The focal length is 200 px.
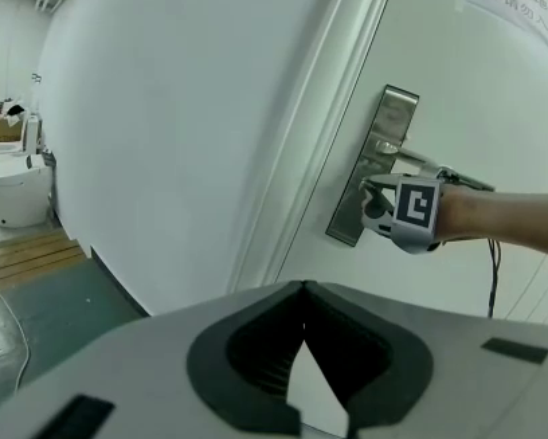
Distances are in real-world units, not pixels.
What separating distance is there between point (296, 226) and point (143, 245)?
24.67 inches

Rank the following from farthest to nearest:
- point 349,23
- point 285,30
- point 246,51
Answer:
point 246,51 > point 285,30 > point 349,23

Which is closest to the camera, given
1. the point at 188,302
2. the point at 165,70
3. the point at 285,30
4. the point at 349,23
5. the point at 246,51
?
the point at 349,23

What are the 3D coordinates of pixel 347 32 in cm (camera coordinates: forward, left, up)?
(28.7, -14.2, 37.5)

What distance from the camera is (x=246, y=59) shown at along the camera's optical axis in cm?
39.7

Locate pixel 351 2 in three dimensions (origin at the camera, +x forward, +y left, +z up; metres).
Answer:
(0.255, -0.151, 0.448)

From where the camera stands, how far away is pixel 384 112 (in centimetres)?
31.3

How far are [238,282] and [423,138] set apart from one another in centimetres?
56.1

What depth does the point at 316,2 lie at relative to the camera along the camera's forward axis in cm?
29.2

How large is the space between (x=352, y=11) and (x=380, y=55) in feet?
0.388

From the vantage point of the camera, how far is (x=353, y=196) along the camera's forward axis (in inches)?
15.06

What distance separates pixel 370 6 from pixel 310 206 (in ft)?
1.535

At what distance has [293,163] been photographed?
408 mm

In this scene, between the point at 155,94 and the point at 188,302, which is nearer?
the point at 155,94

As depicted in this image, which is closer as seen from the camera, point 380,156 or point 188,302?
point 380,156

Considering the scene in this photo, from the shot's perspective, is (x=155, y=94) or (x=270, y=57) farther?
(x=155, y=94)

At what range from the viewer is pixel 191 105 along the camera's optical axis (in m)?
0.492

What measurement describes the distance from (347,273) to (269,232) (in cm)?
20.1

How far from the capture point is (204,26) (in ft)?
1.374

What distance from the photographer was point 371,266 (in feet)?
1.369

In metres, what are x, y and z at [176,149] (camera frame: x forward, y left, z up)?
(0.547, 0.289, 0.196)

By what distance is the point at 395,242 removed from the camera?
21.5cm

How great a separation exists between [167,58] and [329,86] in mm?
555
